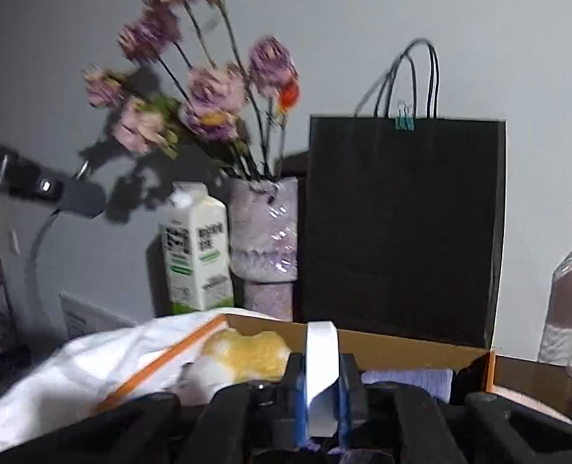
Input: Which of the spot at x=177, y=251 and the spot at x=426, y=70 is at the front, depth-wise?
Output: spot at x=426, y=70
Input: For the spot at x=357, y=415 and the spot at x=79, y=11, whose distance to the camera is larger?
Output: spot at x=79, y=11
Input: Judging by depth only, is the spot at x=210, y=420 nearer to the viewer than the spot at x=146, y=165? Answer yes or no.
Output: Yes
